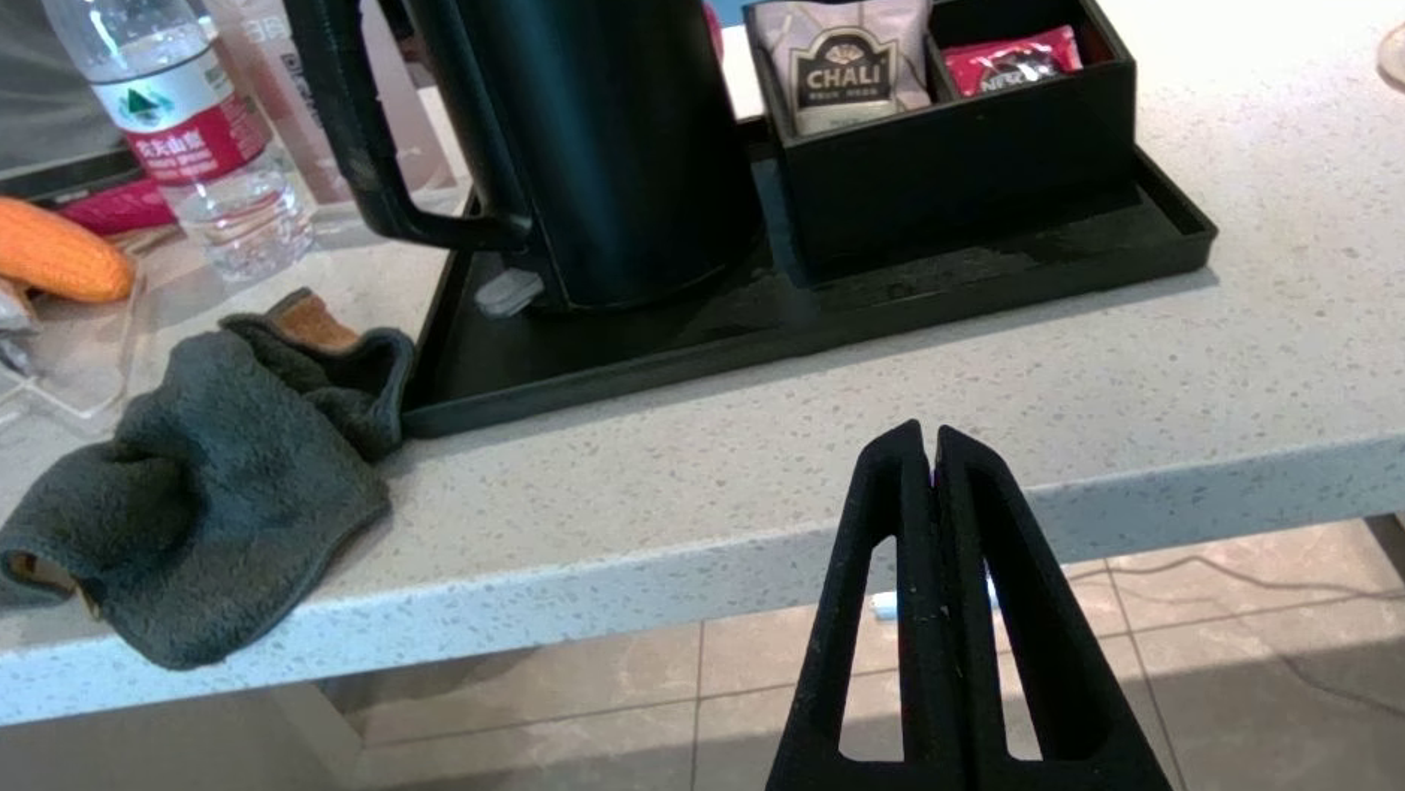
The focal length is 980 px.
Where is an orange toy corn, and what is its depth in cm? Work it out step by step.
Pixel: (17, 241)
Endpoints: (31, 284), (56, 214)
Size in pixels = √((56 − 31)² + (284 − 214)²) = 74 px
Physical size ≈ 4.6 cm
Depth = focal length × physical size / size in pixels = 980 × 4.6 / 74 = 60.9 cm
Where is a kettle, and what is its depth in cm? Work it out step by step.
Pixel: (568, 47)
Endpoints: (328, 135), (737, 135)
Size in pixels = 737 − 328 = 409 px
Physical size ≈ 17.7 cm
Depth = focal length × physical size / size in pixels = 980 × 17.7 / 409 = 42.4 cm
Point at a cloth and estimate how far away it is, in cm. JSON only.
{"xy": [190, 518], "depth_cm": 38.5}
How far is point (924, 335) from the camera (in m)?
0.420
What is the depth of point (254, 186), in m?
0.553
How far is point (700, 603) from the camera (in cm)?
36.4
